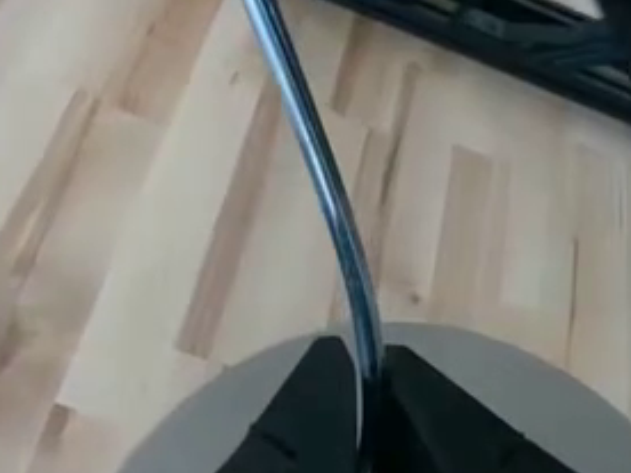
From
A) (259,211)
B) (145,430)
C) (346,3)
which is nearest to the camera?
(145,430)

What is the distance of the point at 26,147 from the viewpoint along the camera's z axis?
0.398m

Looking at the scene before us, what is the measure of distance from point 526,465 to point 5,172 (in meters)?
0.372

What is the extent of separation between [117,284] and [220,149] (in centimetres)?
10.6

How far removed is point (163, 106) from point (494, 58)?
24.5 cm

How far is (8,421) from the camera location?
1.087 feet

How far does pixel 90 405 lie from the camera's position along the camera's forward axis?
346 mm

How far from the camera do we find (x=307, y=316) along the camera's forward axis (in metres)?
0.402

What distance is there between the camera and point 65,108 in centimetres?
41.7

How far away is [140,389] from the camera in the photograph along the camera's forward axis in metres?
0.357

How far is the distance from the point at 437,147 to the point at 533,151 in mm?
75

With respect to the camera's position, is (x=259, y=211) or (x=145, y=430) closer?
(x=145, y=430)

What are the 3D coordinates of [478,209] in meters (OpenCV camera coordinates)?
(0.104, -0.017, 0.476)

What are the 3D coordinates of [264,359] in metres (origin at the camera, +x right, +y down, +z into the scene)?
(-0.027, 0.064, 0.382)

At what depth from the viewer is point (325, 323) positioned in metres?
0.404

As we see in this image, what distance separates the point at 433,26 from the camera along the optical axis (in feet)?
1.723

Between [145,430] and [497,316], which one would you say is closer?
[145,430]

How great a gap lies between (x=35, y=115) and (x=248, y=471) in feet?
1.260

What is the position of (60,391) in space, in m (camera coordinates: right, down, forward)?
(-0.120, 0.073, 0.345)

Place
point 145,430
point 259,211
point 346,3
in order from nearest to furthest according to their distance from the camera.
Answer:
point 145,430 < point 259,211 < point 346,3

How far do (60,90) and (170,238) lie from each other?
11.1 centimetres

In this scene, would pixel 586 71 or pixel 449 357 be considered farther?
pixel 586 71

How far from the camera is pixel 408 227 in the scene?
45.2 cm
